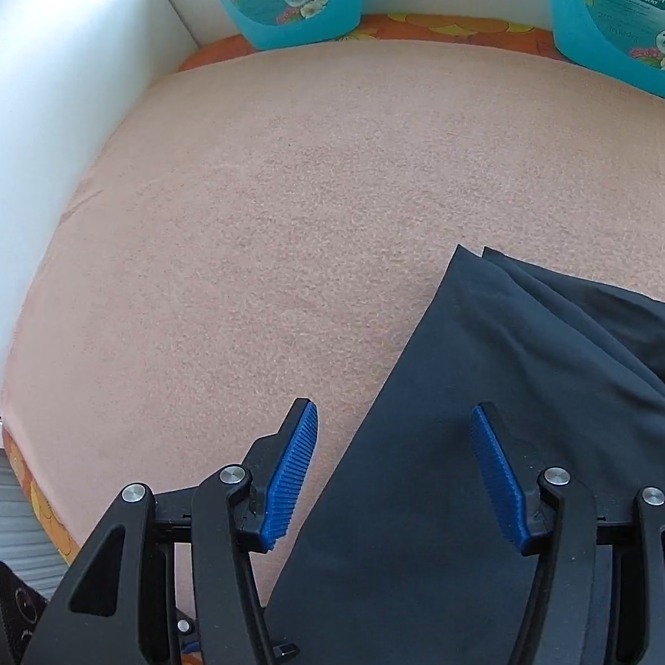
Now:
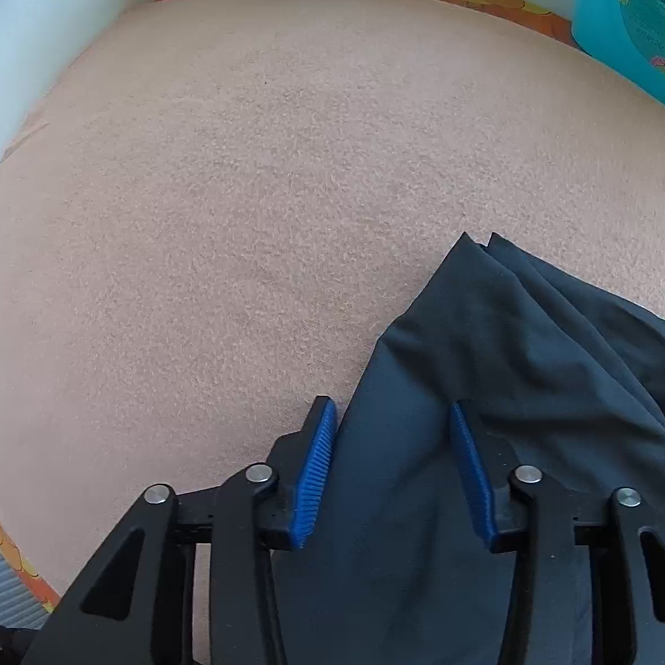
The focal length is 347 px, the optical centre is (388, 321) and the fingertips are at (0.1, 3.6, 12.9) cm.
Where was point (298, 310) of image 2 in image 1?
[333, 329]
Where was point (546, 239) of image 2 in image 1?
[539, 245]
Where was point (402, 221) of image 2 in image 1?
[411, 249]
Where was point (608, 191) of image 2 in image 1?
[598, 190]
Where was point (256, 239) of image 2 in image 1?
[296, 277]
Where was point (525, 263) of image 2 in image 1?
[517, 269]
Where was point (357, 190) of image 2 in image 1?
[373, 228]
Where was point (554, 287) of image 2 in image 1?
[547, 285]
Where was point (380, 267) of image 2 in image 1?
[396, 289]
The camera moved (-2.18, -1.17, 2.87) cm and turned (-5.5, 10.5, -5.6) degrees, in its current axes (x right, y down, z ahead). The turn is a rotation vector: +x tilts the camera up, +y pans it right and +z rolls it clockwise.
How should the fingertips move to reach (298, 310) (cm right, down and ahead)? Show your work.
Match in image 1: (333, 329)
Lens distortion: small
Without the rotation = (333, 329) rotated by (5.5, -10.5, 5.6) degrees = (266, 286)
Shift in x = 266 − 298 = -32 px
Pixels from centre = 266 − 388 = -122 px
Depth = (focal length × move right − pixels from centre × move ahead) ÷ shift = (347 × (-2.18) − (-122) × 2.87) ÷ (-32) = (-756.46 − (-350.14)) ÷ (-32) = -406.32 ÷ (-32) = 12.7 cm
Right of the camera = (x − centre x) × depth ÷ focal length = (298 − 388) × 12.7 ÷ 347 = -3.3 cm
Down from the camera = (y − centre y) × depth ÷ focal length = (310 − 321) × 12.7 ÷ 347 = -0.4 cm
From the fingertips = (right, down, depth) − fingertips = (-3.3, -0.4, 12.7) − (0.1, 3.6, 12.9) = (-3.4, -4.0, -0.2) cm
Between the fingers? no
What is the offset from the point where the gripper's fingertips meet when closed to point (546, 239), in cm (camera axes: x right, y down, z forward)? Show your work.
Match in image 1: (539, 245)
Lens distortion: large, but it has little effect on this depth
Without the rotation = (539, 245) rotated by (5.5, -10.5, 5.6) degrees = (479, 227)
Shift in x = 479 − 546 = -67 px
Pixels from centre = 479 − 388 = 91 px
Depth = (focal length × move right − pixels from centre × move ahead) ÷ shift = (347 × (-2.18) − 91 × 2.87) ÷ (-67) = (-756.46 − 261.17) ÷ (-67) = -1017.63 ÷ (-67) = 15.2 cm
Right of the camera ≈ 7.6 cm
Down from the camera ≈ -4.0 cm
From the fingertips = (right, down, depth) − fingertips = (7.6, -4.0, 15.2) − (0.1, 3.6, 12.9) = (7.5, -7.6, 2.3) cm
Between the fingers? no
